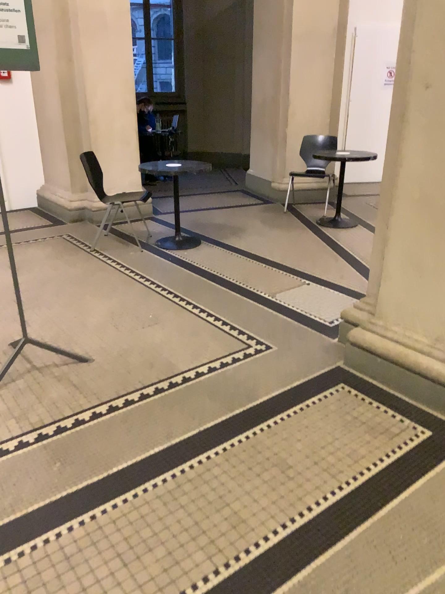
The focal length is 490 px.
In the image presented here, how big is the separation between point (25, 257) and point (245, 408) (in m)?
2.78

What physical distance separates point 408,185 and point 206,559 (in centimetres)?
168

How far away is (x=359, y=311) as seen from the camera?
2592 mm

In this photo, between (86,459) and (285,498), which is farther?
(86,459)

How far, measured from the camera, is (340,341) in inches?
106

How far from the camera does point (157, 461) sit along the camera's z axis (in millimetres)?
1906

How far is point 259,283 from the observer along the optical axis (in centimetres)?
364

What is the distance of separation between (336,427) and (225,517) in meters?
0.67

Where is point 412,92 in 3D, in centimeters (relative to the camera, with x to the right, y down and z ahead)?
(79, -82, 203)

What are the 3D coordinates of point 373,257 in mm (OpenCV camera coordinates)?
(789, -171, 2561)

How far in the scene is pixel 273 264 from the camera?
4.01 metres

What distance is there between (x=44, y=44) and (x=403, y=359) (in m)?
4.26

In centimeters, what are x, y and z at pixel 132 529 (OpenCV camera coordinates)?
(-29, 78, 162)

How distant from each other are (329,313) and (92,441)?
5.60 feet

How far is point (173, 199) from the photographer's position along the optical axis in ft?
14.8

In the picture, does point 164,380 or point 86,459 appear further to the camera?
point 164,380

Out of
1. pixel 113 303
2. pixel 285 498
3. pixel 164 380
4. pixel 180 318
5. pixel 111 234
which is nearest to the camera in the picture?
pixel 285 498

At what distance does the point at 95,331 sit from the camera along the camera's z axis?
9.65 feet

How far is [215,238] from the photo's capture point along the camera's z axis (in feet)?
15.4

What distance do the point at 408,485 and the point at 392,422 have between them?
0.37 metres

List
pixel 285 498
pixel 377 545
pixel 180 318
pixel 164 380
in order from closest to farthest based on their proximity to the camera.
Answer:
pixel 377 545 < pixel 285 498 < pixel 164 380 < pixel 180 318

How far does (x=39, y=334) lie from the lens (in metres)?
2.89

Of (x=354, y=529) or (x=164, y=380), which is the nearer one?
(x=354, y=529)
